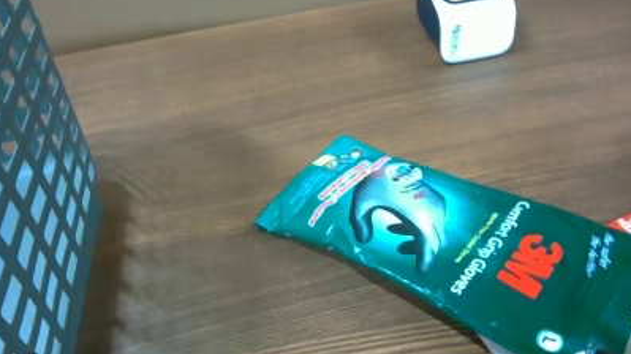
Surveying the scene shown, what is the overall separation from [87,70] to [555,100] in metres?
0.56

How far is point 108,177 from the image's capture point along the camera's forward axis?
516 mm

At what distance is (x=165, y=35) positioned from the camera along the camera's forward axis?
71.3cm

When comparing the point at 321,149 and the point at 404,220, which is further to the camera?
the point at 321,149

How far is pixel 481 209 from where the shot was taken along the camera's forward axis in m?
0.40

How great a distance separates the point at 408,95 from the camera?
56.3 centimetres

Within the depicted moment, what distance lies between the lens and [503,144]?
494 millimetres

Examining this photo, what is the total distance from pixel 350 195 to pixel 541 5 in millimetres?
432

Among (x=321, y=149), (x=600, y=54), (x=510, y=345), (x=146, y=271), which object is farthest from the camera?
(x=600, y=54)

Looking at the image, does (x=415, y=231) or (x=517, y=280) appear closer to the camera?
(x=517, y=280)

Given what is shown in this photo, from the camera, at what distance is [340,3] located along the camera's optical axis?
725 millimetres

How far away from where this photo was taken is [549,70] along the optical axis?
1.876 feet

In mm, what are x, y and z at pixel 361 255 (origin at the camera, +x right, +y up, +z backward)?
(34, -58, -375)

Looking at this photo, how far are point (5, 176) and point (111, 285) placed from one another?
15.7 centimetres

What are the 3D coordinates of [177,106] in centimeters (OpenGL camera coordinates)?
(-15.7, 8.0, -59.1)

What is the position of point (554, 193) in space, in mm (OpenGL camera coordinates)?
(209, -15, -445)

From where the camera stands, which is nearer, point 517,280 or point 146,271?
point 517,280

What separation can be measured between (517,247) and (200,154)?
318mm

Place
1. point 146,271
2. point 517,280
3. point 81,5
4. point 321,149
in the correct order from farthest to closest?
point 81,5
point 321,149
point 146,271
point 517,280

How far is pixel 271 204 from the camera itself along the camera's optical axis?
1.477ft

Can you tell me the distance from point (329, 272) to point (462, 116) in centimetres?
23.2

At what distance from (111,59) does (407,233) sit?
1.601 feet

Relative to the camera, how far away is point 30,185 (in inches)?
12.67
